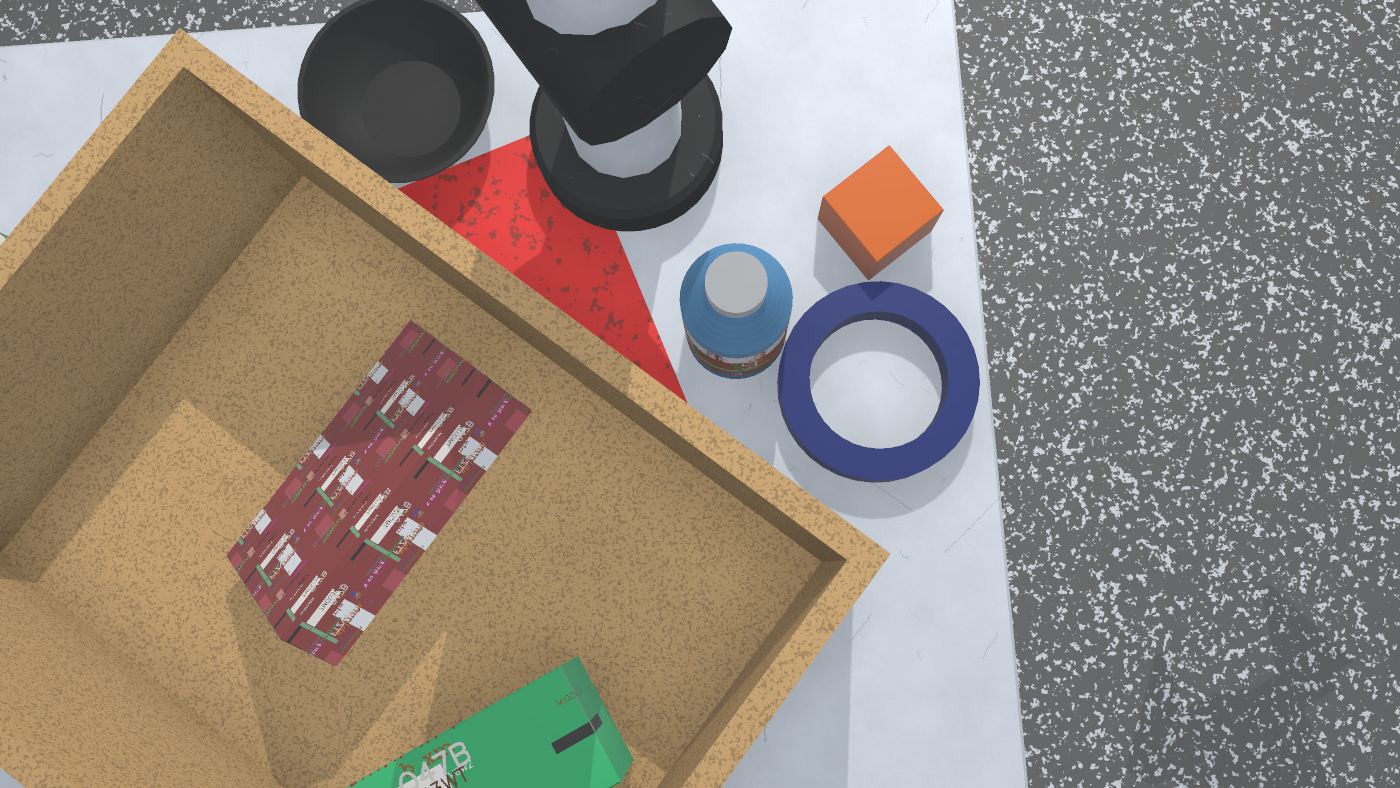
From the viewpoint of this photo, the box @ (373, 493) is 25.7in away.
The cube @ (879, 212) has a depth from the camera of 27.7in.
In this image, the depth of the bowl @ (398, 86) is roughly 30.1in.
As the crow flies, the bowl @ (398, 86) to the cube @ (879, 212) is 11.5in.
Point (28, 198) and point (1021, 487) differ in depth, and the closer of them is point (28, 198).
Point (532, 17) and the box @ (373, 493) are 9.9in apart.
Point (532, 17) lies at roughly 21.5in from the camera.
